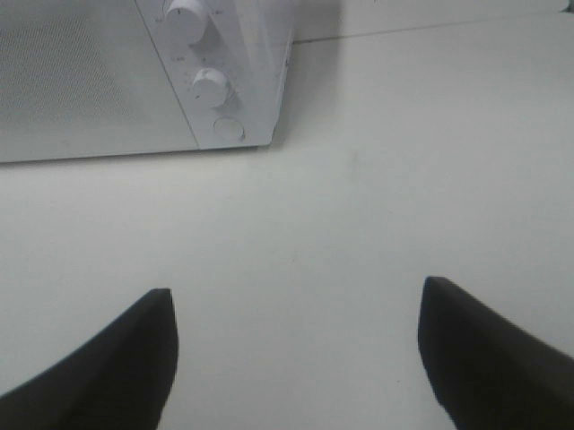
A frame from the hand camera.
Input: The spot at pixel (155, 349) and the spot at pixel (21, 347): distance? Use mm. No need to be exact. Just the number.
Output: 390
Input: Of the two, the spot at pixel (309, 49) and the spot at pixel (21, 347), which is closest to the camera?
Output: spot at pixel (21, 347)
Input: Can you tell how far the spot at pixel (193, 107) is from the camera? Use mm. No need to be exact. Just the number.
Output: 509
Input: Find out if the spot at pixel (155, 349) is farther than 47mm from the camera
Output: Yes
